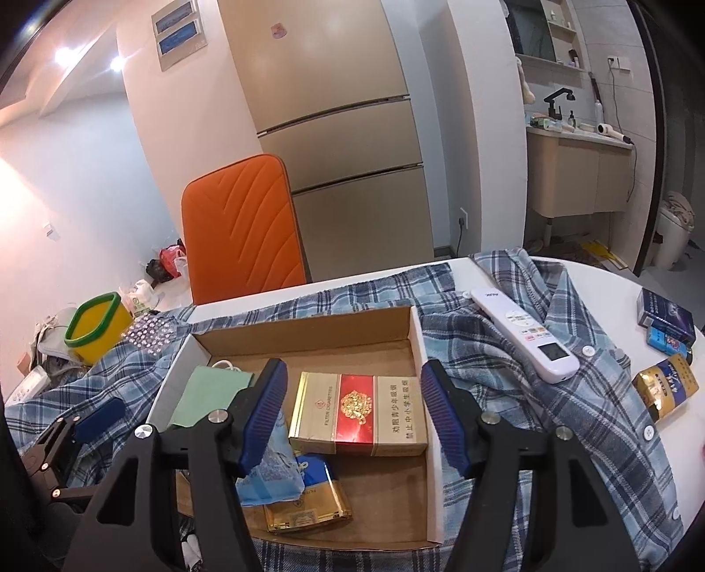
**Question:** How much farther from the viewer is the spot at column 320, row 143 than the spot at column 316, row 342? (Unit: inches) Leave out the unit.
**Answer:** 21.1

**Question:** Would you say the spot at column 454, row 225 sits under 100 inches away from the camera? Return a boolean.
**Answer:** true

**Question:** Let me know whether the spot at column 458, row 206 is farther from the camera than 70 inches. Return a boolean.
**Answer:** false

